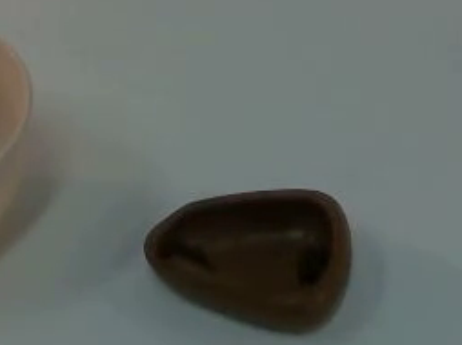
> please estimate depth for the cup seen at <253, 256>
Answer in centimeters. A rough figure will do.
52 centimeters
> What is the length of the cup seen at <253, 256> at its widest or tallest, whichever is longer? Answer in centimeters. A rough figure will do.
9 centimeters
